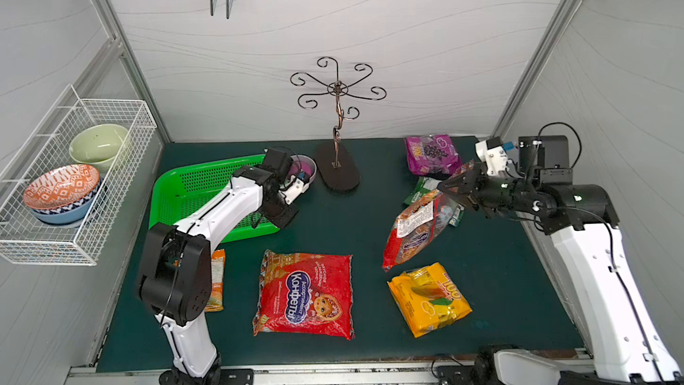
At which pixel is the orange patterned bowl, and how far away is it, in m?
(56, 187), 0.643 m
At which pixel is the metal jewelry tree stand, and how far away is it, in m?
(337, 164), 1.145 m
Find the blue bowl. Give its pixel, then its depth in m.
(72, 213), 0.580 m
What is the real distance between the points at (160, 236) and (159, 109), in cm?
79.7
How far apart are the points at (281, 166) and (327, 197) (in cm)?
38.8
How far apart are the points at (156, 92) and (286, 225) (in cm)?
66.9
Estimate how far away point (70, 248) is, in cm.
55.9
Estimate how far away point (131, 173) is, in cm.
72.3
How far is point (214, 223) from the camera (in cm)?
53.5
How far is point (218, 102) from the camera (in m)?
1.137
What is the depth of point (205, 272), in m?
0.497
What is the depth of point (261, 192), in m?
0.648
